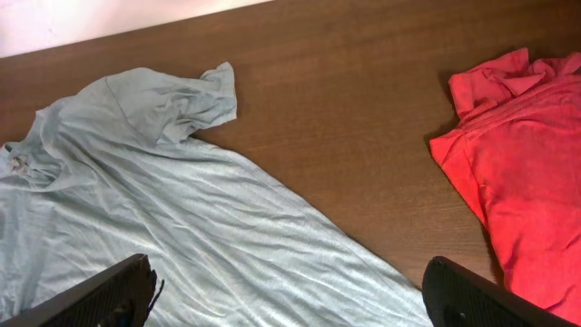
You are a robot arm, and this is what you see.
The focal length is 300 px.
[INFO] gap fingertips the red T-shirt near (517, 182): 37 centimetres
